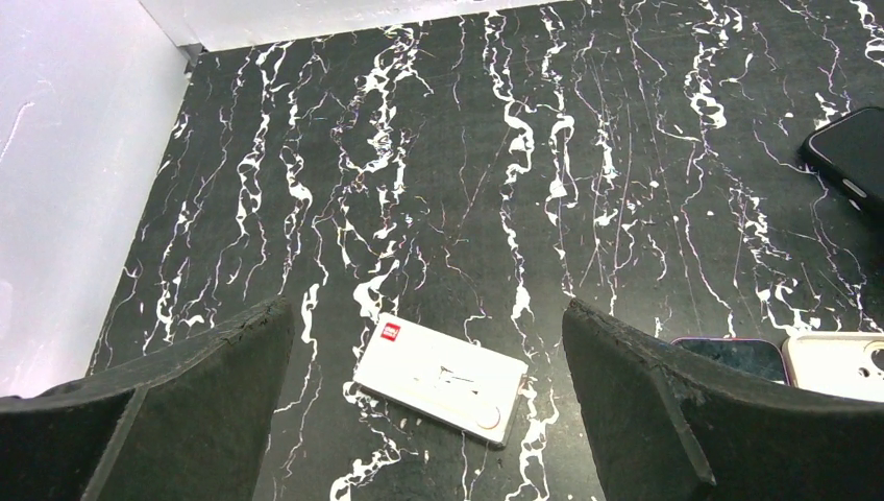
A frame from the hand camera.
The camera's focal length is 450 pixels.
Question: Is the case at pixel x=837, y=362 inside 50 cm of the manipulator's finger tips? Yes or no?
Answer: yes

Question: Is the red logo at pixel x=390, y=332 inside 8.8 cm of the manipulator's finger tips? Yes or no?
Answer: no

